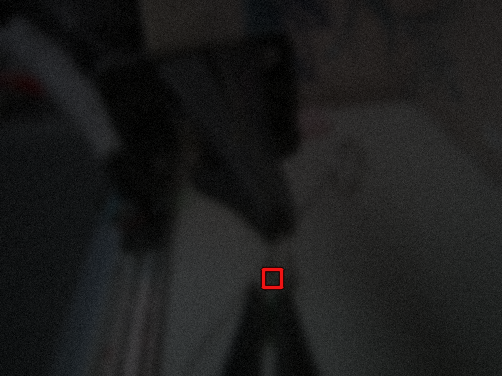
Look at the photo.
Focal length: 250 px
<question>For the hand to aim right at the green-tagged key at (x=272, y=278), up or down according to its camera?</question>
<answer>In the camera picture, the jaws need to travel toward the green-tagged key at (x=272, y=278) by going up.</answer>
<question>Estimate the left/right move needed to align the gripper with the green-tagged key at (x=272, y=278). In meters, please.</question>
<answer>Compared with the fingertips, the green-tagged key at (x=272, y=278) sits off to the side by 0.002 m to the right.</answer>
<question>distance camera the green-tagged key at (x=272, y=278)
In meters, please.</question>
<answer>The green-tagged key at (x=272, y=278) sits 0.089 m from the camera.</answer>
